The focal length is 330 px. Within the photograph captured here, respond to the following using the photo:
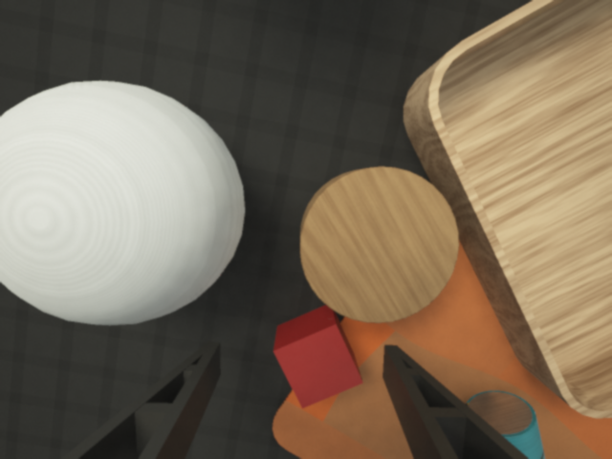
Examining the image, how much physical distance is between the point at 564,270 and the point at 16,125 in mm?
187

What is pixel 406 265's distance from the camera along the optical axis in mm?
114

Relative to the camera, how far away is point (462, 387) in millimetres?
149

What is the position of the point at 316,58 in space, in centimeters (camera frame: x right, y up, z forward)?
(0.4, 6.6, 12.9)

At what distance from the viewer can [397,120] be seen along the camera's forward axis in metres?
0.133

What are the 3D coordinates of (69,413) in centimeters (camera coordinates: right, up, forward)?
(-10.6, -8.3, 14.9)

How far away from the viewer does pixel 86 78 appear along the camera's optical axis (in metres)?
0.128

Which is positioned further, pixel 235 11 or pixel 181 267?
pixel 235 11

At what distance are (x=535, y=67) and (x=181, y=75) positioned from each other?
13.6 cm

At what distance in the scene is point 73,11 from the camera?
0.125 meters

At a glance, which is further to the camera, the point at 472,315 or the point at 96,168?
the point at 472,315

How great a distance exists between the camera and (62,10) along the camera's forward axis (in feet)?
0.409

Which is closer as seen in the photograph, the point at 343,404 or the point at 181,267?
the point at 181,267

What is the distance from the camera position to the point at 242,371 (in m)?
0.148

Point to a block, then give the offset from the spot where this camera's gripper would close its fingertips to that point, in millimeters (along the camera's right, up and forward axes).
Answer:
[316, 356], offset (6, 1, 1)

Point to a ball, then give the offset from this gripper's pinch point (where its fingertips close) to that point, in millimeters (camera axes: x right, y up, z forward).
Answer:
[114,203], offset (-39, 53, -52)

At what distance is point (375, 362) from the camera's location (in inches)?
5.78

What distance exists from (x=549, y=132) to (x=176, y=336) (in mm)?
174

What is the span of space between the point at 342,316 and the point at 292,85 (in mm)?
98

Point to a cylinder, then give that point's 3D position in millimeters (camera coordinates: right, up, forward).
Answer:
(378,244), at (25, -5, 113)
